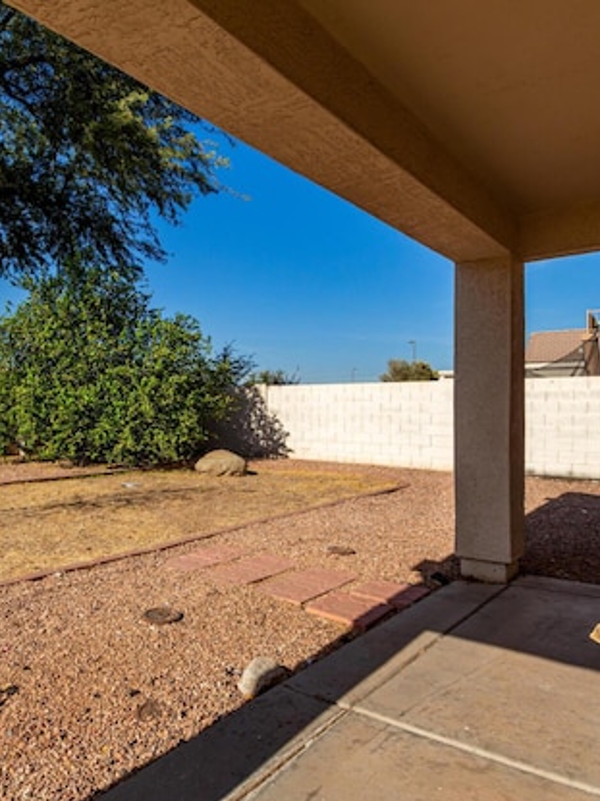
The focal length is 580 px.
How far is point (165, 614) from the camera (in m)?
3.331
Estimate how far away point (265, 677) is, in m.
2.506
